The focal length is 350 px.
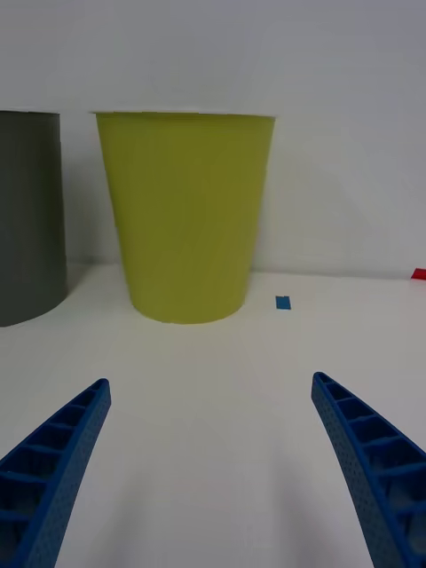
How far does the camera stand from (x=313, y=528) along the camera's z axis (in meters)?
0.207

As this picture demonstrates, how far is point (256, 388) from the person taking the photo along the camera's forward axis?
318 millimetres

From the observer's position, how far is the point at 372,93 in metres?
0.441

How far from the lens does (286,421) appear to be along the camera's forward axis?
283 mm

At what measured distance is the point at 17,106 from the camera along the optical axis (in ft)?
1.561

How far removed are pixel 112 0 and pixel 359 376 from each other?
511 mm

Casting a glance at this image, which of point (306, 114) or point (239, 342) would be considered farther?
point (306, 114)

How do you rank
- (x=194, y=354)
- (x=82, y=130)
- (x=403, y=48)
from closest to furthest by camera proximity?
(x=194, y=354) → (x=403, y=48) → (x=82, y=130)

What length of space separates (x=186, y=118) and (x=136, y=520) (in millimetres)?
303

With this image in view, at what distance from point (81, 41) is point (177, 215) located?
28.4 centimetres

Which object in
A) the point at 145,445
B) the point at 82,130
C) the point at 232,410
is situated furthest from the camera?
the point at 82,130

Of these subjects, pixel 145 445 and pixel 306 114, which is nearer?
pixel 145 445

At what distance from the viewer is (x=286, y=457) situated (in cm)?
25.2

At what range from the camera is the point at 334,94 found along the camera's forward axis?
44.4cm

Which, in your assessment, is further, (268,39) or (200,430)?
(268,39)

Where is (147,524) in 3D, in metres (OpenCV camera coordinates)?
(-0.038, 0.144, 0.207)

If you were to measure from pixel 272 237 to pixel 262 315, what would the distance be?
15.5cm

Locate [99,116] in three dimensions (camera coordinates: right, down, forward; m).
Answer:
(-0.109, -0.163, 0.336)

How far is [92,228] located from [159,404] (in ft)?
1.173

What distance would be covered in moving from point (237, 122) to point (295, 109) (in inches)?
7.37

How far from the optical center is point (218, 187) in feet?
1.125

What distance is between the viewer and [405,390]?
1.047 ft

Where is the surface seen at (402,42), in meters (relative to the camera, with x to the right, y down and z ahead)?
(0.229, -0.292, 0.414)
